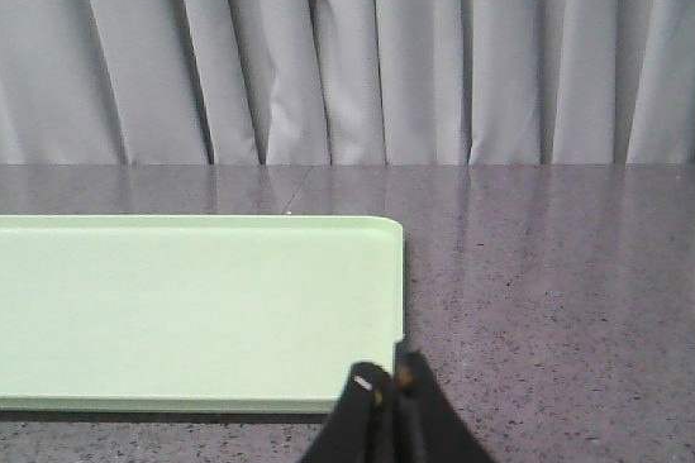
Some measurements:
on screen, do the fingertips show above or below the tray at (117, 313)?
below
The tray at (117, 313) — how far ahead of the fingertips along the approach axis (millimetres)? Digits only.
240
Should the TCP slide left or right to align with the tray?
left
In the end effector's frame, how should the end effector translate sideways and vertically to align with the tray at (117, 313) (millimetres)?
163 to the left, 106 down
